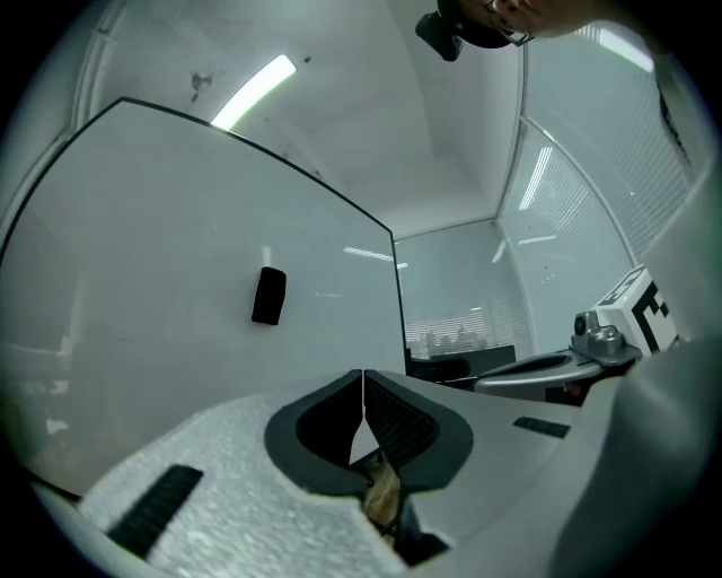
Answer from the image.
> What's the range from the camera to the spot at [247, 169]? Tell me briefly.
The spot at [247, 169] lies at roughly 333 millimeters from the camera.
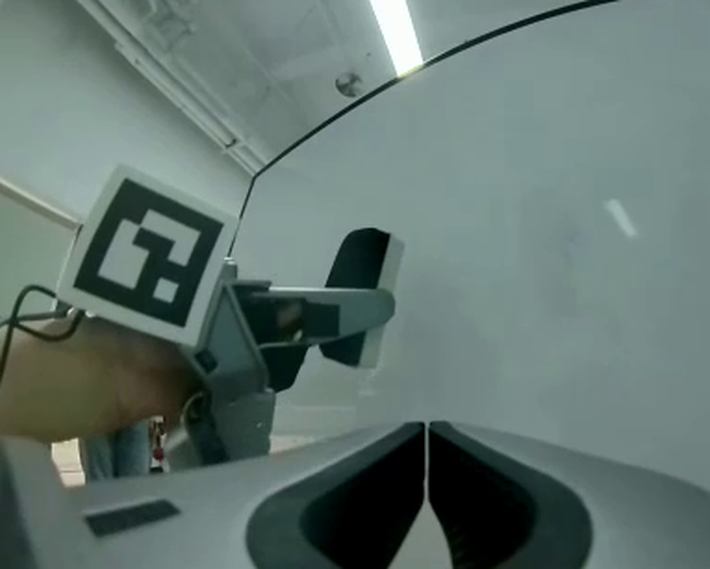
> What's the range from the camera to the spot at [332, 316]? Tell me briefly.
The spot at [332, 316] lies at roughly 181 millimeters from the camera.
